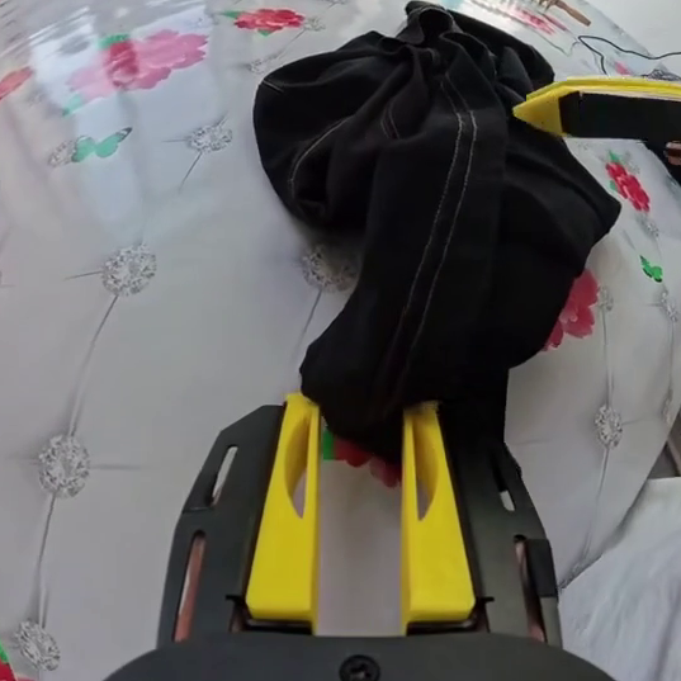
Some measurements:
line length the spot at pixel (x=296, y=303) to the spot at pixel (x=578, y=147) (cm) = 39.5
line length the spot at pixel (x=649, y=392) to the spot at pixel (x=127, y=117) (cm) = 50.3
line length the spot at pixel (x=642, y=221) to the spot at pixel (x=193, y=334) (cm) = 47.5
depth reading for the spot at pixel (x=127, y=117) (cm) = 23.9
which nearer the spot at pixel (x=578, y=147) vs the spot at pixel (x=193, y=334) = spot at pixel (x=193, y=334)
